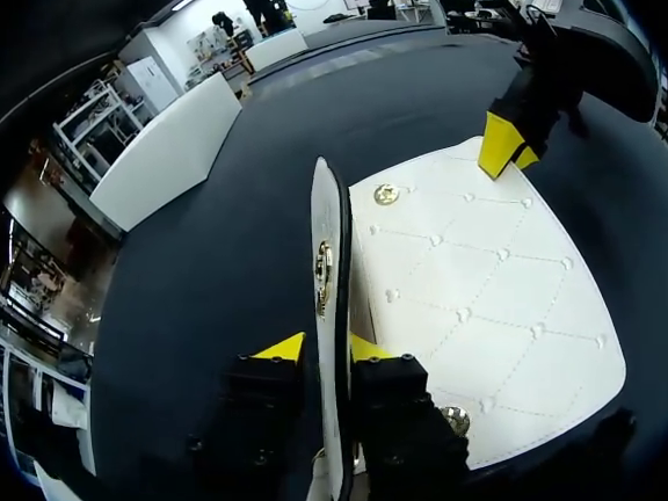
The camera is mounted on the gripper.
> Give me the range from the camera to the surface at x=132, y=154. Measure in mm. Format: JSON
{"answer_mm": 311}
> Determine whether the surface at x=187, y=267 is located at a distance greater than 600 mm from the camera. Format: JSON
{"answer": false}
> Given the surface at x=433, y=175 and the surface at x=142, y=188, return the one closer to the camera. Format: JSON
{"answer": "surface at x=433, y=175"}
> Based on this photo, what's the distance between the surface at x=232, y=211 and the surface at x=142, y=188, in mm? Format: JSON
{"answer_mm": 268}
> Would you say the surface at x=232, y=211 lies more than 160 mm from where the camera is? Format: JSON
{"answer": true}
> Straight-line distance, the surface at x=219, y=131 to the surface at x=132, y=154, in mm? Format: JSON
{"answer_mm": 215}
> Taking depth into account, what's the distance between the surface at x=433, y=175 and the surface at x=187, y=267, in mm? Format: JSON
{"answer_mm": 296}
